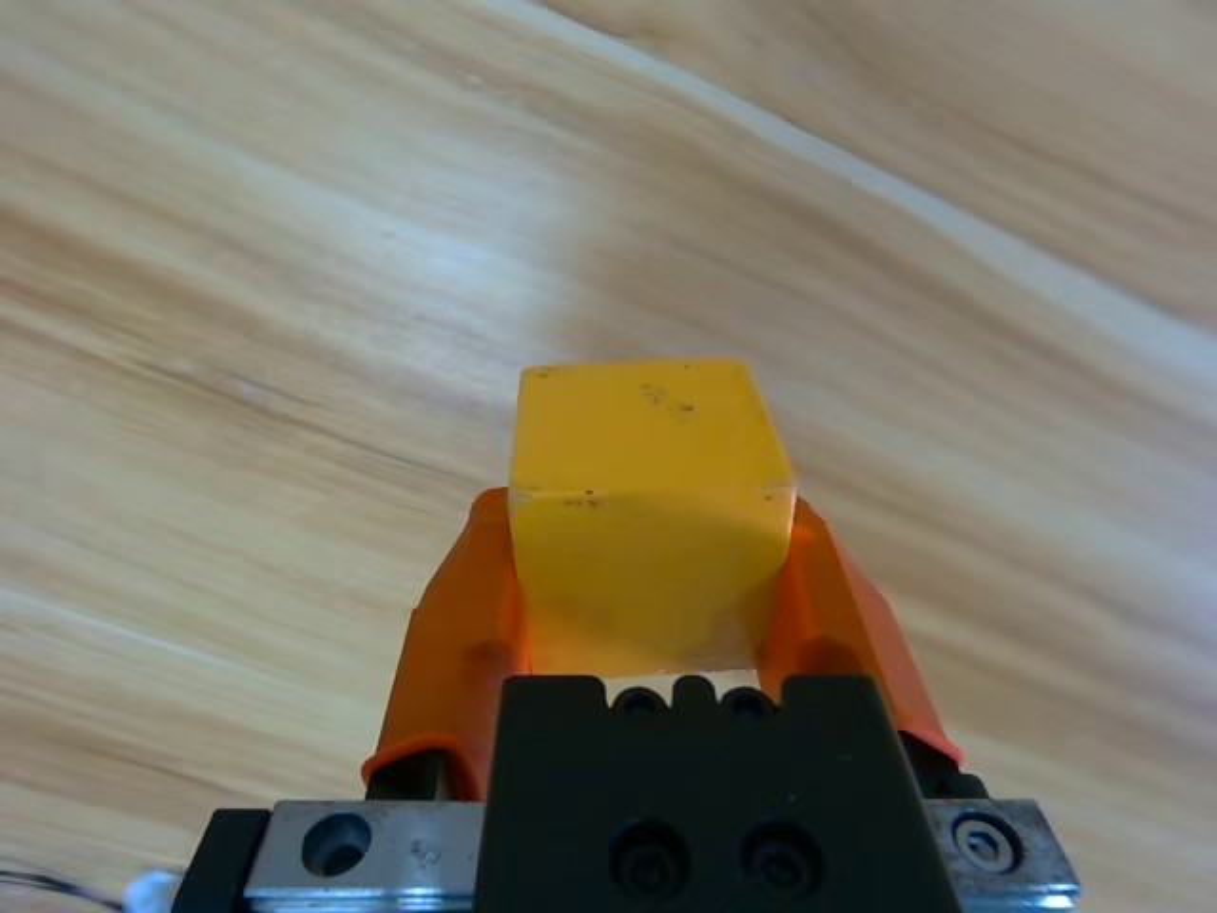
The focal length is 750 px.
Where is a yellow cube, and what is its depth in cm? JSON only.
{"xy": [653, 480], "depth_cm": 11.2}
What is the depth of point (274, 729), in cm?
26.2
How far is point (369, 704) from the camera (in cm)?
25.6
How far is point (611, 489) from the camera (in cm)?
11.1
